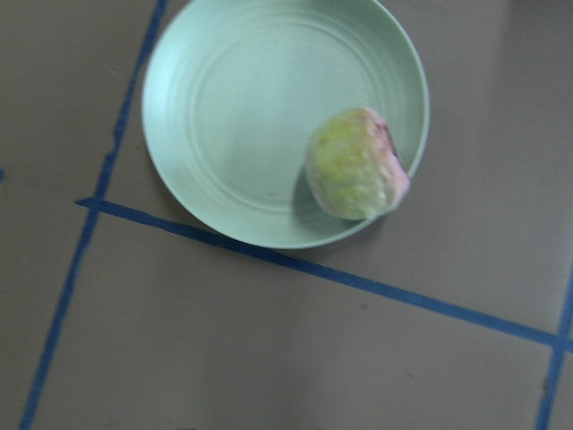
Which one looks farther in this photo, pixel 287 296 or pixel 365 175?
pixel 287 296

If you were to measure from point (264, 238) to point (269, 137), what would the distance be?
3.49 inches

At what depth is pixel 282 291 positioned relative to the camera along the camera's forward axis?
34.8cm

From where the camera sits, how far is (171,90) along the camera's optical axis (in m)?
0.346

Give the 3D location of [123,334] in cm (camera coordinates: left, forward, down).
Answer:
(13.9, 34.9, 10.2)

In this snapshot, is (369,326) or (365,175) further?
(369,326)

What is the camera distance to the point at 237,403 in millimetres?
342

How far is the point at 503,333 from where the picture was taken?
0.339 m

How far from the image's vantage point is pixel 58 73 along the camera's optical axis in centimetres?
37.1

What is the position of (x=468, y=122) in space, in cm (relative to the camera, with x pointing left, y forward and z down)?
(-15.4, 35.3, -7.8)

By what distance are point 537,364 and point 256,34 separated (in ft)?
1.184

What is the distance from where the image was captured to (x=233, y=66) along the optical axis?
357 mm

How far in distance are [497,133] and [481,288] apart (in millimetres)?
132

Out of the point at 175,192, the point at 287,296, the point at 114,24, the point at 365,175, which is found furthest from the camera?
the point at 114,24

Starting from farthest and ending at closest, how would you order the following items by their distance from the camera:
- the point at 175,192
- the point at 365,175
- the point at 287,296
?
the point at 287,296 > the point at 175,192 > the point at 365,175

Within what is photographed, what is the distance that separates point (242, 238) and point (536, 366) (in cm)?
26.1

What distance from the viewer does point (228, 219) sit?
0.334m

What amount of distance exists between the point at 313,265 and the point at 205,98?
0.169 meters

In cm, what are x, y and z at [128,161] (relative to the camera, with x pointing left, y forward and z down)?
(13.9, 36.2, -4.5)

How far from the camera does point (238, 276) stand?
13.79 inches

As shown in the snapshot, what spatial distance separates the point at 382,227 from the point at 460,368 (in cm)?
13.1

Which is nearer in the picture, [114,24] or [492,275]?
[492,275]

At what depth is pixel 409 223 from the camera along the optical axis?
348 mm
